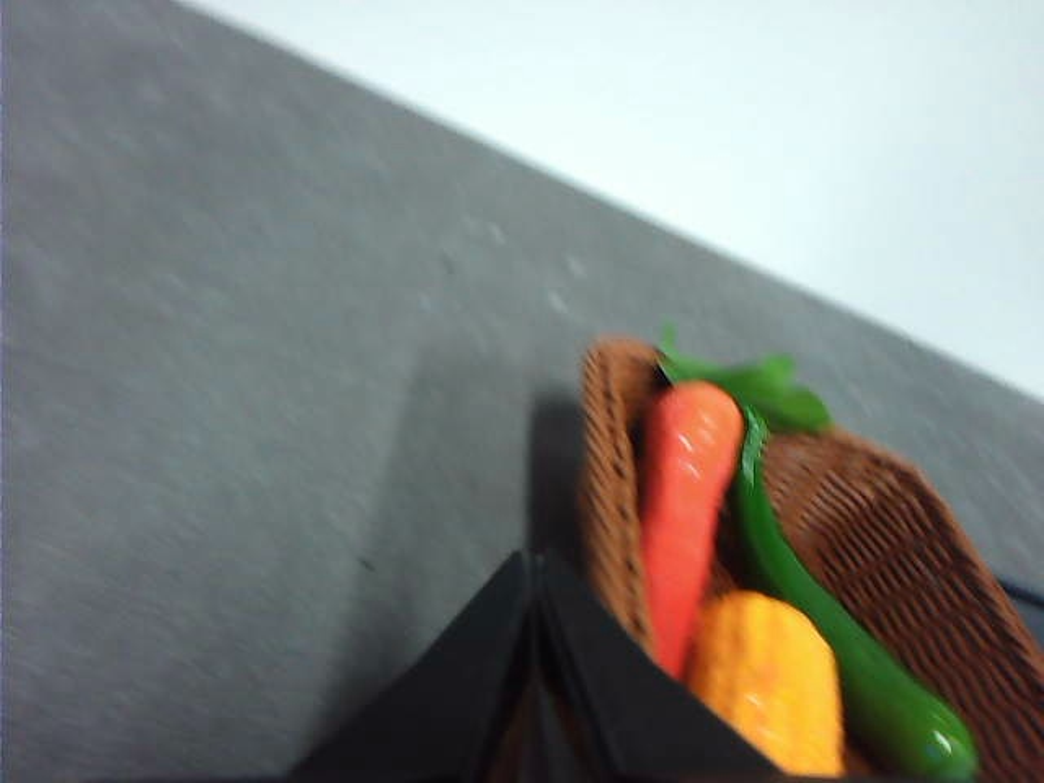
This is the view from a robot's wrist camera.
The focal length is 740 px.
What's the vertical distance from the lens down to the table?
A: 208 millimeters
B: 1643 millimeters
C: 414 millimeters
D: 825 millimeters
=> A
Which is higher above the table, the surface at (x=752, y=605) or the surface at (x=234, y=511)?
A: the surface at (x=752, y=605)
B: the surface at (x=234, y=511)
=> A
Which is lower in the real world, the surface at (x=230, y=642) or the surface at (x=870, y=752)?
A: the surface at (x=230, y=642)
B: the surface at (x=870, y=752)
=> A
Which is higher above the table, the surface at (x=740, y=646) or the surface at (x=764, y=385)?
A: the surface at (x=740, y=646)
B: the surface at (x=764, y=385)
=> B
